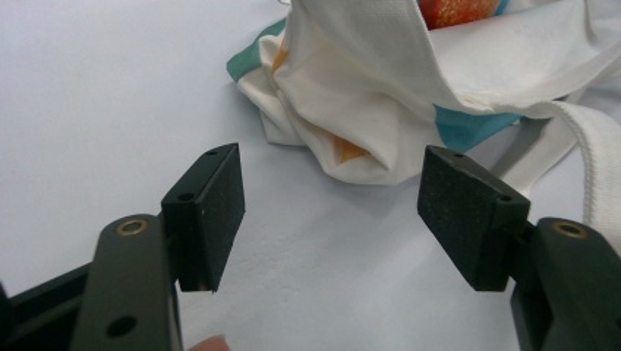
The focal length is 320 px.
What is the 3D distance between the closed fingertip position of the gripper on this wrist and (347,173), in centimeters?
6.8

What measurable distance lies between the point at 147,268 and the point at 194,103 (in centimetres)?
17.8

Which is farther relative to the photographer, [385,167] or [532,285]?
[385,167]

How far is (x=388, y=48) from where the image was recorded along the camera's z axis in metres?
0.131

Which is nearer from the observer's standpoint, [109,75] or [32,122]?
[32,122]

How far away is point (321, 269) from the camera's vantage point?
158mm

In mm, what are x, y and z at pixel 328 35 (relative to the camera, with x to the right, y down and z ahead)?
(8, -62, 139)

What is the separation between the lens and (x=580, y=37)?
9.58 inches

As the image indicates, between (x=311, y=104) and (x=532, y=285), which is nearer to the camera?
(x=532, y=285)

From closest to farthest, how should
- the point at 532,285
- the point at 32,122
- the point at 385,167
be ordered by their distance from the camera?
the point at 532,285
the point at 385,167
the point at 32,122

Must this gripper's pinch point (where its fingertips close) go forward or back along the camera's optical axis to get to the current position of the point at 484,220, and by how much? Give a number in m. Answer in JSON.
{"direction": "back", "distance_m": 0.028}

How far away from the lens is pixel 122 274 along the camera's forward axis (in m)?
0.060

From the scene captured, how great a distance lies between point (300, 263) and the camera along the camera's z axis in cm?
15.9

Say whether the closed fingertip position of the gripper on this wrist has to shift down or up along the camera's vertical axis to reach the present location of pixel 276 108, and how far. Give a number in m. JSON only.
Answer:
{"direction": "up", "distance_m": 0.034}

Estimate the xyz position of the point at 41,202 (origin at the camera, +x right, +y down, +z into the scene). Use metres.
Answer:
(-0.142, 0.014, 0.166)

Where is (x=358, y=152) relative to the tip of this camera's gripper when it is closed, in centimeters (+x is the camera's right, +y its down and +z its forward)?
(2.1, -0.8, 6.5)

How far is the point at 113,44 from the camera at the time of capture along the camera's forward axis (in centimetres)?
24.8

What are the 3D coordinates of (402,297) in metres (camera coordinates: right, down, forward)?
(0.044, 0.059, 0.154)

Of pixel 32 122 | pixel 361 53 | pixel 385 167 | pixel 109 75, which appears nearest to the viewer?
pixel 361 53

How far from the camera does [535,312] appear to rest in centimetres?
6.7

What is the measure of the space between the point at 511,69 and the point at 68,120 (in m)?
0.281

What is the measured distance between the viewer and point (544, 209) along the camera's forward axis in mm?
191

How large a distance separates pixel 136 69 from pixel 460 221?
0.242 m

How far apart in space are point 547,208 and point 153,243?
0.216m

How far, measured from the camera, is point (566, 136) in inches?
9.05

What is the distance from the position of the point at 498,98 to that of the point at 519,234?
0.120 m

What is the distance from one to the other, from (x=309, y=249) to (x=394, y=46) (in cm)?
10.3
